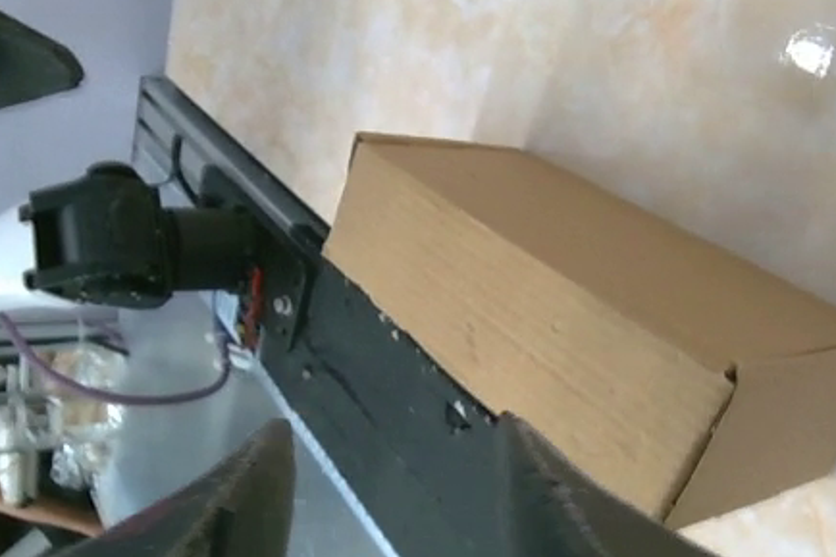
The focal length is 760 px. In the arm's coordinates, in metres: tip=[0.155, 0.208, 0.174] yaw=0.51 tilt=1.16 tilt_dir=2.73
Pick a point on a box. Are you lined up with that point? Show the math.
Box: pixel (698, 384)
Where the gripper would land if it went straight down: (634, 399)
Error right in the picture ≈ 0.017 m
Error up in the picture ≈ 0.005 m
Picture right, in the arm's axes = (cos(yaw), sin(yaw)) = (cos(0.51), sin(0.51)) = (0.873, 0.488)
Picture up, in the arm's axes = (-sin(yaw), cos(yaw)) = (-0.488, 0.873)
Move = error right × picture right + error up × picture up = 0.017 × (0.873, 0.488) + 0.005 × (-0.488, 0.873) = (0.012, 0.013) m
New position = tip + move = (0.155, 0.208) + (0.012, 0.013) = (0.167, 0.221) m
Length of the move = √(0.012² + 0.013²) = 0.018 m
Lined up (within 0.02 m)? 0.018 < 0.02, so yes
